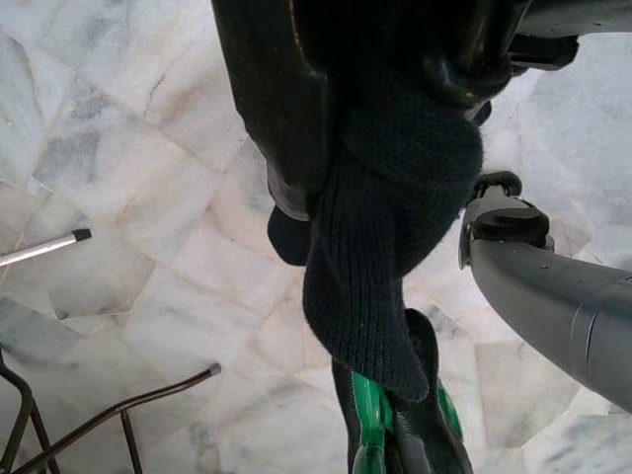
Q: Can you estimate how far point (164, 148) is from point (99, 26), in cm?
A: 24.5 centimeters
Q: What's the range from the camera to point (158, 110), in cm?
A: 77.1 centimeters
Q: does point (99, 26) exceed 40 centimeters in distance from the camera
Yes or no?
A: Yes
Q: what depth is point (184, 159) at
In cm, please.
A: 80.1 centimeters
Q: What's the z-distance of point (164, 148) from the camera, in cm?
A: 79.7 centimeters
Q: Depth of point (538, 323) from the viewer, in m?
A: 0.284 meters
